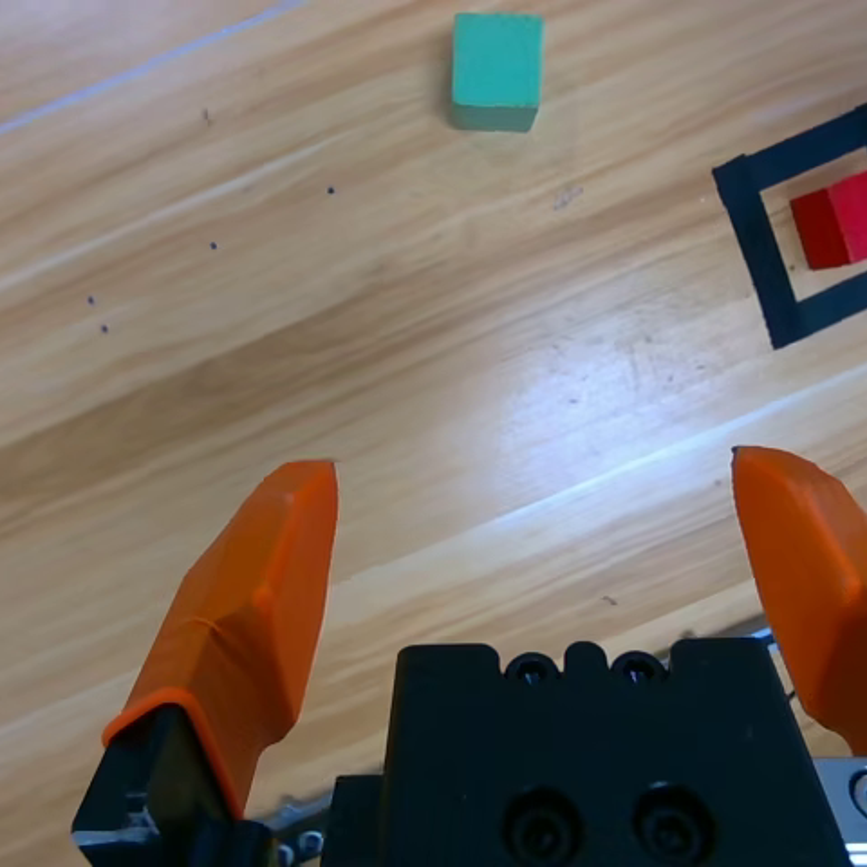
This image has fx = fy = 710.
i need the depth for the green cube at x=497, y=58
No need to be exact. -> 32 cm
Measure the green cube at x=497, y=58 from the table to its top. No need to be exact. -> 4 cm
